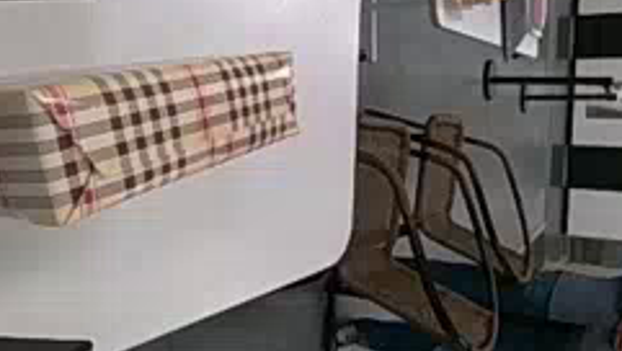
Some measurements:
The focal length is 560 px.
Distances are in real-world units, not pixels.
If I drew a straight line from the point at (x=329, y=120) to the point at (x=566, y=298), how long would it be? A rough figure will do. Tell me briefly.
Close to 1.6m.
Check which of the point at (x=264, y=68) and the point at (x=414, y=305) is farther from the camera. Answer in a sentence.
I'd go with the point at (x=414, y=305).
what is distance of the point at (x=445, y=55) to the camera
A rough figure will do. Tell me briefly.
Roughly 3.4m from the viewpoint.
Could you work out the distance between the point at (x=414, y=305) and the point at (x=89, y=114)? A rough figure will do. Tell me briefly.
Roughly 1.3m.
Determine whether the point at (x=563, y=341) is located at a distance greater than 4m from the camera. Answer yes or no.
no
